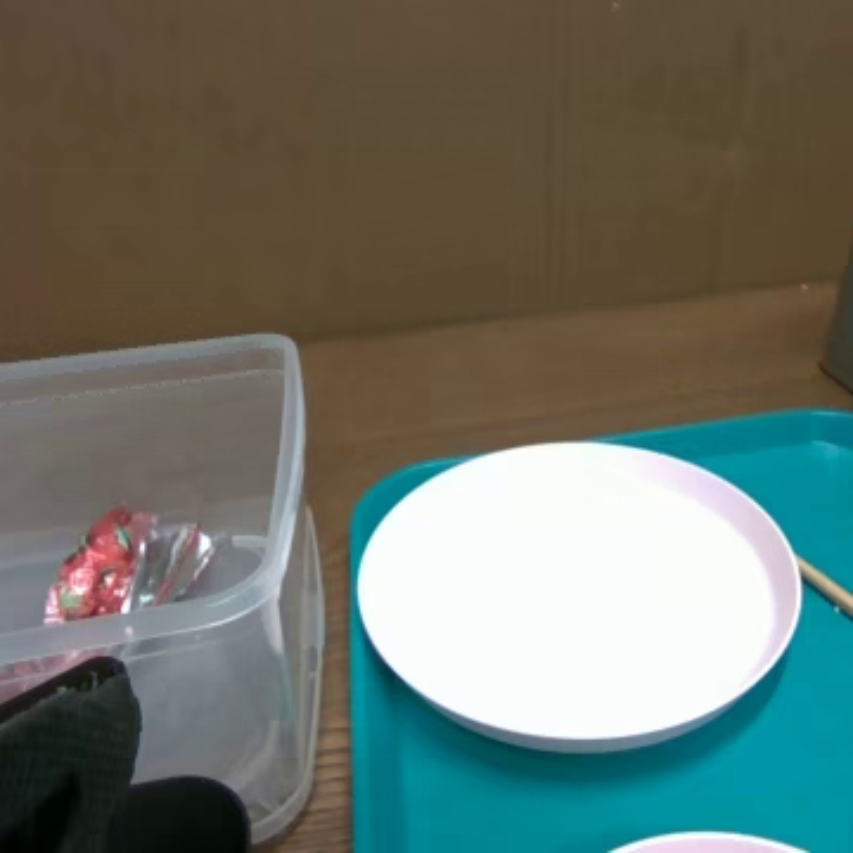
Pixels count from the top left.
Distance from the claw tips to the pale plate seen at <579, 588> is estimated at 9.9 inches.
